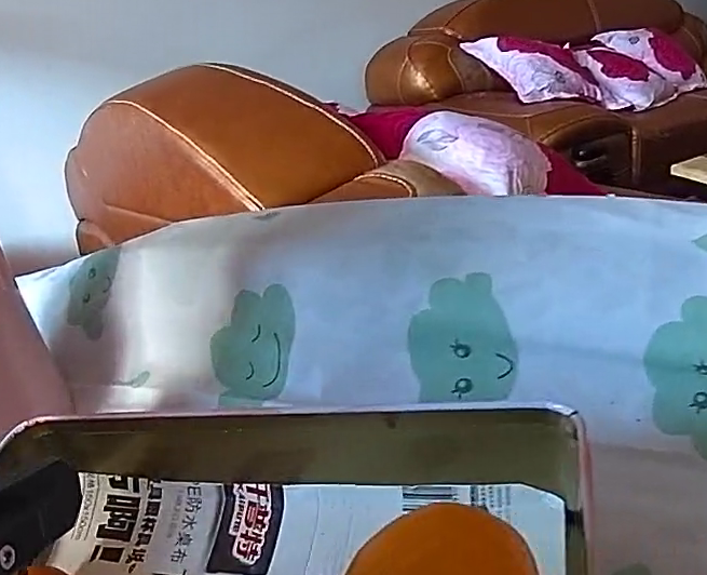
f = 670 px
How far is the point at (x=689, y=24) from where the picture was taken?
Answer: 313.6 cm
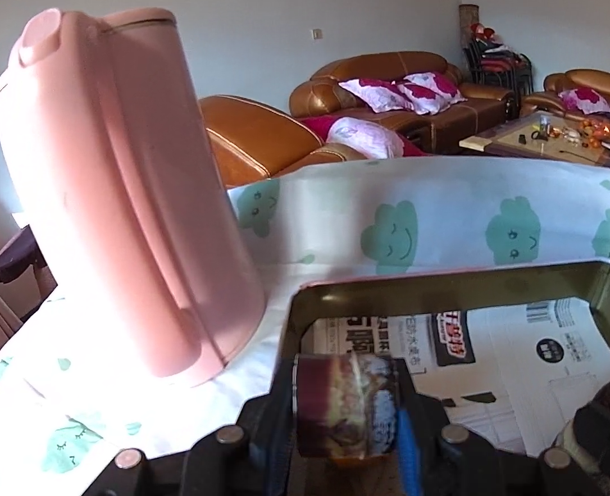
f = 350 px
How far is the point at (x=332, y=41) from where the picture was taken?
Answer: 251.0 cm
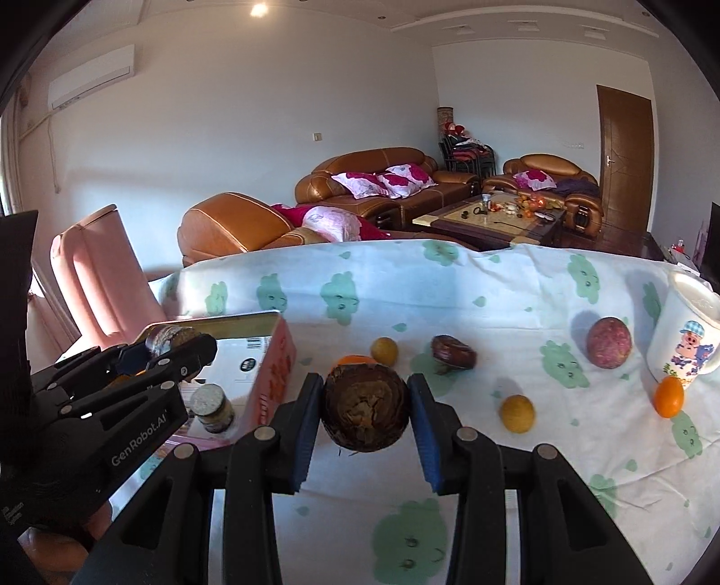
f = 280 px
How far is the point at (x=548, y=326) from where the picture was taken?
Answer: 25.1 cm
